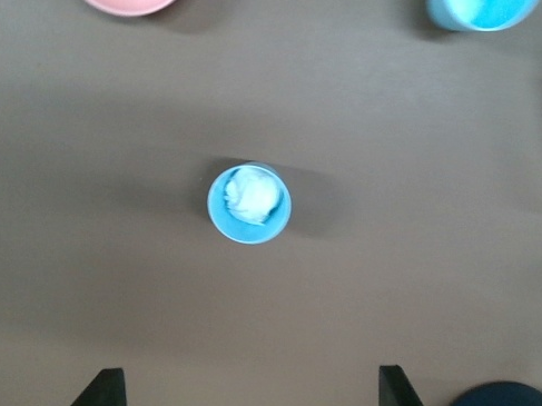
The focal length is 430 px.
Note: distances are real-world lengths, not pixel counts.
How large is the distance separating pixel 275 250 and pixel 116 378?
367 mm

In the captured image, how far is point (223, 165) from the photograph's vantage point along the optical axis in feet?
1.578

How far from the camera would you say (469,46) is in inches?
17.11

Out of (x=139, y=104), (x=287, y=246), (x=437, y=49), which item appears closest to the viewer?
(x=437, y=49)

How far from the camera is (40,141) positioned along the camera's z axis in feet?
1.592

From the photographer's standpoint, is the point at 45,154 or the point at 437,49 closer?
the point at 437,49

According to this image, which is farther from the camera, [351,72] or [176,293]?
[176,293]

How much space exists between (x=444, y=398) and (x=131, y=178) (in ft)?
1.564

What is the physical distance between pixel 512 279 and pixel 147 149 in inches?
17.60

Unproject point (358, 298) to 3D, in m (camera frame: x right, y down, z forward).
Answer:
(0.106, 0.115, 0.512)

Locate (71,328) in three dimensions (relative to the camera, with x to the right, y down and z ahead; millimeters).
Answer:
(-253, 160, 545)

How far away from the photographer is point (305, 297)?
51.5cm

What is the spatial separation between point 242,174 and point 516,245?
32.4 cm

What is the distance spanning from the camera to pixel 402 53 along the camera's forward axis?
0.440 meters

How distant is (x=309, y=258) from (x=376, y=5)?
0.279 meters

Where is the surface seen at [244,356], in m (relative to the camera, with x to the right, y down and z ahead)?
(-0.034, 0.195, 0.541)

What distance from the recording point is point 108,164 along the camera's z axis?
1.599 ft

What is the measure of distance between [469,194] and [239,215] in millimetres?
255

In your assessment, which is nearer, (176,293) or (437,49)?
(437,49)

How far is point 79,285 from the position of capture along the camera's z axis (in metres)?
0.529

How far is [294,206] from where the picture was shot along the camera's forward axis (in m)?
0.488

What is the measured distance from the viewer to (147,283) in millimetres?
522

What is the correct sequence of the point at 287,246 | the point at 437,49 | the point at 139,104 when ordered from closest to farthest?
the point at 437,49
the point at 139,104
the point at 287,246
